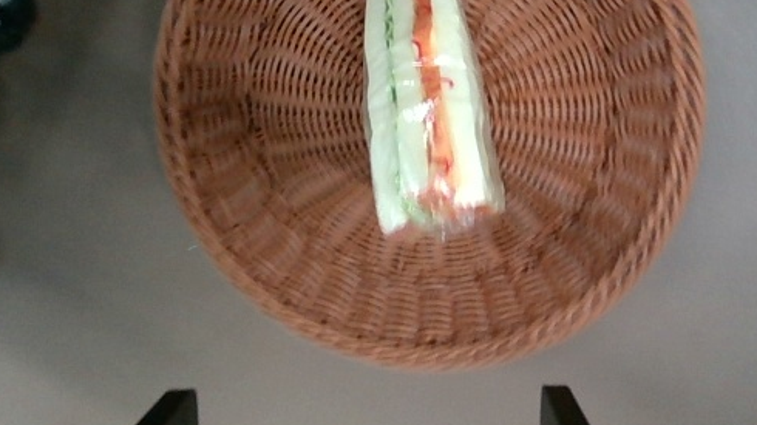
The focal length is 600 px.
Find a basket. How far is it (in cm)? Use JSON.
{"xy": [578, 13], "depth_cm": 33.8}
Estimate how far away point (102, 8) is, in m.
0.36
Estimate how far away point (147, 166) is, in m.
0.39
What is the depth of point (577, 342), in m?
0.41
